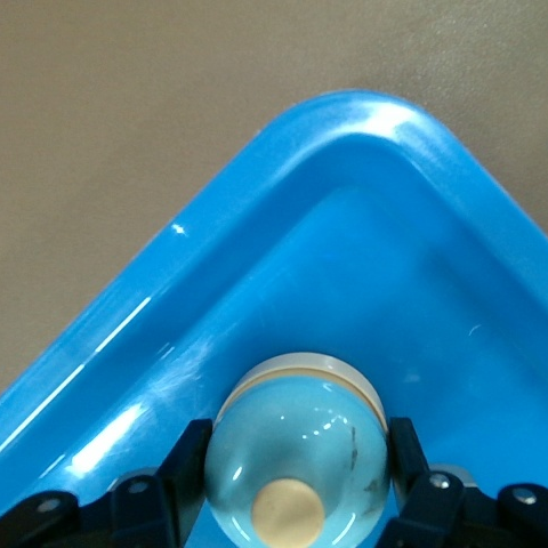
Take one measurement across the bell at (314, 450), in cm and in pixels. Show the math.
Physical size: about 5.3 cm
Edge pixels: (208, 450), (387, 450)
Size in pixels = 387 - 208 = 179 px
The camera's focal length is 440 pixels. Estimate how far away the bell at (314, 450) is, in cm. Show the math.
Depth = focal length * physical size / size in pixels = 440 * 5.3 / 179 = 13.0 cm
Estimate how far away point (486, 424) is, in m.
0.16
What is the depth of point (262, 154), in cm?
12.4
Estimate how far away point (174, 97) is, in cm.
15.6
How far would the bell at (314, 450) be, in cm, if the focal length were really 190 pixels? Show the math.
Depth = focal length * physical size / size in pixels = 190 * 5.3 / 179 = 5.6 cm
